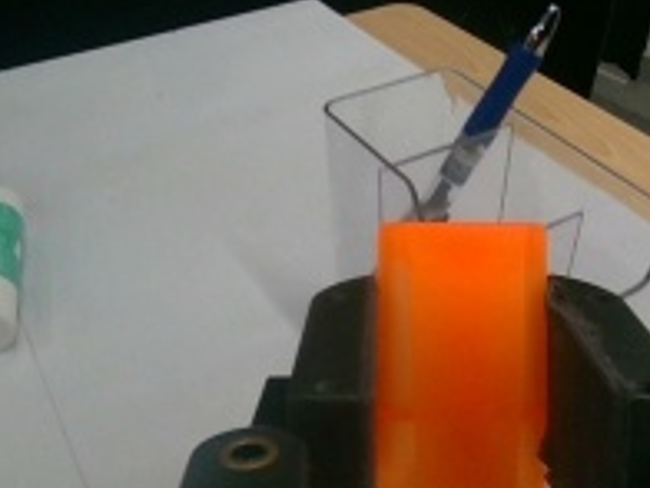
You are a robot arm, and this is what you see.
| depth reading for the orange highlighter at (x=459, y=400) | 8 centimetres. |
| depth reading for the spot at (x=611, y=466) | 7 centimetres. |
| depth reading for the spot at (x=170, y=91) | 51 centimetres. |
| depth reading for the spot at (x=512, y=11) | 149 centimetres. |
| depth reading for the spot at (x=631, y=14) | 179 centimetres. |
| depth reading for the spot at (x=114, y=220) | 40 centimetres. |
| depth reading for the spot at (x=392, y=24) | 63 centimetres. |
